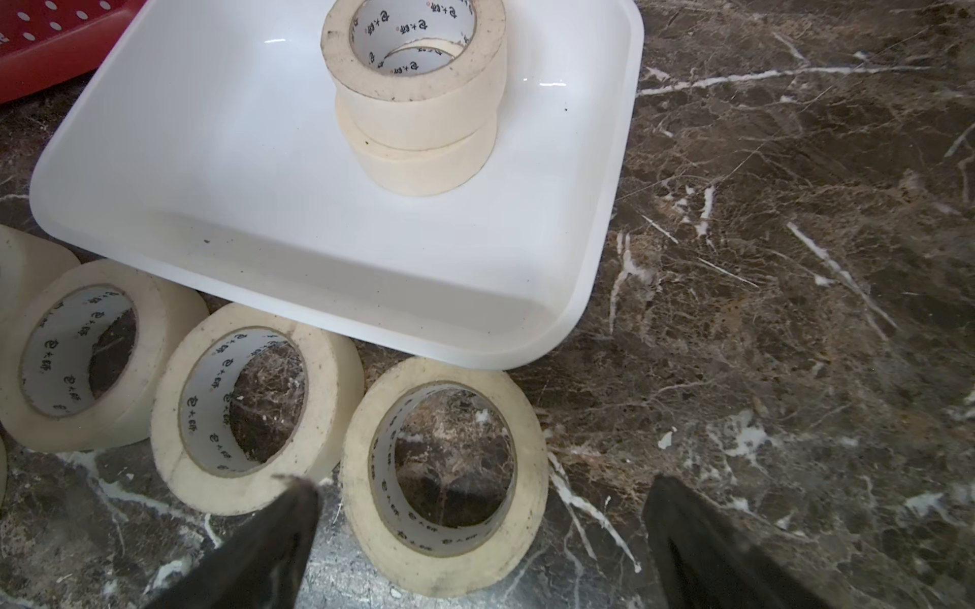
* **fingertip line-up move for the roll at (442, 561):** left by 23mm; down by 96mm
* **lens-to-roll at (442, 561) distance:** 170mm
